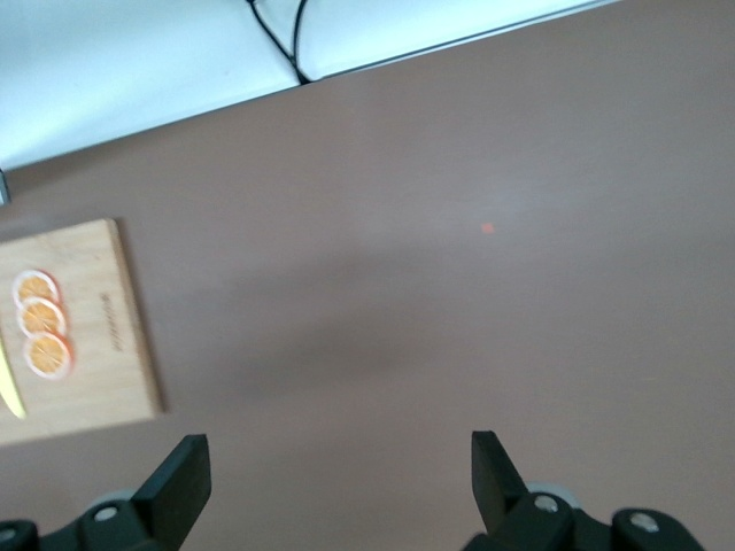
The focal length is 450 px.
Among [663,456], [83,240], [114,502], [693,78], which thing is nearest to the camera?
[114,502]

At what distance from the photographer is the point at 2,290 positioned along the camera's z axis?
526 mm

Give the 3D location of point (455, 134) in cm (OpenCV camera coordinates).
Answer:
(8.9, -14.9, 46.5)

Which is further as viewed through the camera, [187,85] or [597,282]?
[187,85]

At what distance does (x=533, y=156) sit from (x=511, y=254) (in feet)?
0.338

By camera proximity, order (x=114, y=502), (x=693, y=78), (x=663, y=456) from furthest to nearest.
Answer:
(x=663, y=456), (x=693, y=78), (x=114, y=502)

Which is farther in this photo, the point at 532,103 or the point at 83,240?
the point at 83,240

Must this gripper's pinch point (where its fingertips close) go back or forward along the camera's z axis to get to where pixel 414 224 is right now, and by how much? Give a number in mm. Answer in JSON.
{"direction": "forward", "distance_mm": 314}

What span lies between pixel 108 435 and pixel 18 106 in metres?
0.409

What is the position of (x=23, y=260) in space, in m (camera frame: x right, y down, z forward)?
(-0.410, -0.020, 0.520)

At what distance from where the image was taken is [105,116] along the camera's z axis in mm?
507

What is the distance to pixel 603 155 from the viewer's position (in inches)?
17.68

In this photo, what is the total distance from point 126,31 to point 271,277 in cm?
32.3

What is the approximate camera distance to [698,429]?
18.09 inches

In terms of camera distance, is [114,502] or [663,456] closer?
[114,502]

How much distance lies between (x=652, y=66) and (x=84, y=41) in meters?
0.616

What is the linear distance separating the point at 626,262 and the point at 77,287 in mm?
610

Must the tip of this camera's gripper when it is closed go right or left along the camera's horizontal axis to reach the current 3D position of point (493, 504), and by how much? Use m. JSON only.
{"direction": "right", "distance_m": 0.045}

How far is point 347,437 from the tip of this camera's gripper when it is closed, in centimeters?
36.4

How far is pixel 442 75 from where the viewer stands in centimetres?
46.1

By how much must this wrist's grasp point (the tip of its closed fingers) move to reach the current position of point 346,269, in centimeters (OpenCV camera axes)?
(-1.6, -6.9, 32.7)

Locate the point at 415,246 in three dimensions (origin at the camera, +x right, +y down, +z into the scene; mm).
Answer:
(48, -33, 479)

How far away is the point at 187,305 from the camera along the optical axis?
0.516m

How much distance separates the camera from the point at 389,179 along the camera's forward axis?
477mm

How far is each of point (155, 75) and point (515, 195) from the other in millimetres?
420

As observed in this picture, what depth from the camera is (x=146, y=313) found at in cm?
52.3

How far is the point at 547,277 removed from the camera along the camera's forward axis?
46.6 cm
